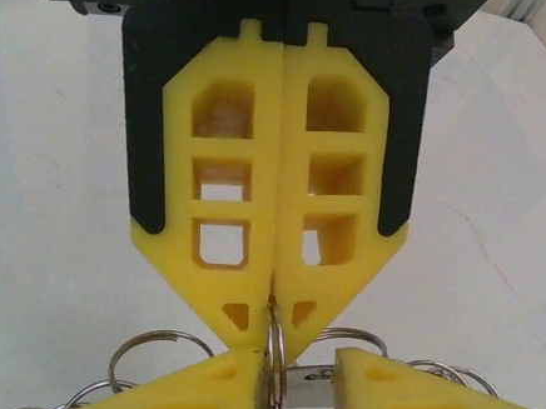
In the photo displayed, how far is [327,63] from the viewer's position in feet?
0.274

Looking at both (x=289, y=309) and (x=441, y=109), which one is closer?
(x=289, y=309)

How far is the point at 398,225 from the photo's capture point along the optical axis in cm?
9.3

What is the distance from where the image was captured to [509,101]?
54.3 centimetres

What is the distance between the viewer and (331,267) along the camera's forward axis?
0.093 m

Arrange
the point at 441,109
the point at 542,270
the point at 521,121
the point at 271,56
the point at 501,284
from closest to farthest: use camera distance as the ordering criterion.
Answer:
the point at 271,56 < the point at 501,284 < the point at 542,270 < the point at 441,109 < the point at 521,121

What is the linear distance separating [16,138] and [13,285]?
0.343 feet

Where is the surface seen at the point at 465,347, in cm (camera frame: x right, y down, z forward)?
(12.3, 9.1, 31.0)

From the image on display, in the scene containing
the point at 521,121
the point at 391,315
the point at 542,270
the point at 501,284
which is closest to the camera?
the point at 391,315

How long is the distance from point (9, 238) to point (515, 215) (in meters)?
0.377

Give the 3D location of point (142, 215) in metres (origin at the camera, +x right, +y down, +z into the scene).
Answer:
(-0.023, 0.002, 0.087)

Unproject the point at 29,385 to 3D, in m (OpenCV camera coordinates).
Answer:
(-0.109, 0.082, 0.226)

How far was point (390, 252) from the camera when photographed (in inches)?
3.69

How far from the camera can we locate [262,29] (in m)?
0.082

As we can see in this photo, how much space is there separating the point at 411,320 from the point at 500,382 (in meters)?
0.066

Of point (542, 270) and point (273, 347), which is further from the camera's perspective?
point (542, 270)

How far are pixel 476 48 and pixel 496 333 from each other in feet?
1.373

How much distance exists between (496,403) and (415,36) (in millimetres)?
60

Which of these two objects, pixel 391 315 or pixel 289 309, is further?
pixel 391 315

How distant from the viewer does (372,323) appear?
0.987 ft

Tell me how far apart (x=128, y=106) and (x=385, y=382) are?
0.198ft

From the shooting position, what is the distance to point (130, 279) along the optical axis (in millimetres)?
273

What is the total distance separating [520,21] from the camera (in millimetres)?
777
